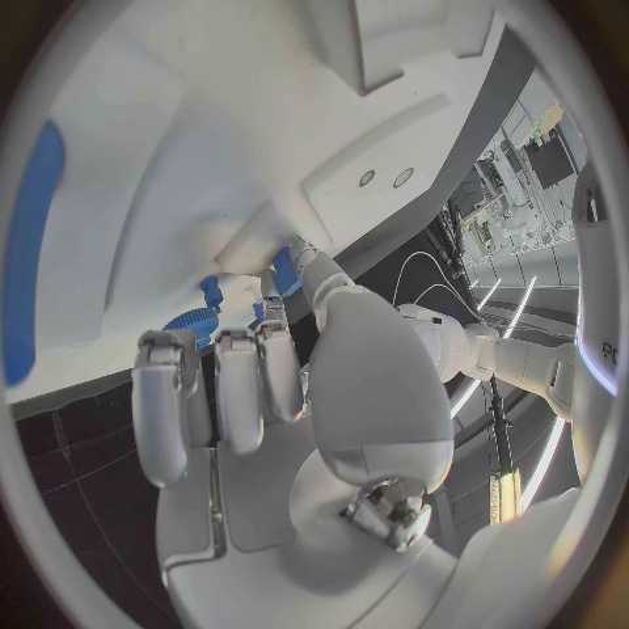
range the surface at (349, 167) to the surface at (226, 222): 74 mm
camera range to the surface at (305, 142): 69 mm
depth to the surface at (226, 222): 86 mm
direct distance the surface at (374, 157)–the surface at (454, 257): 712 mm
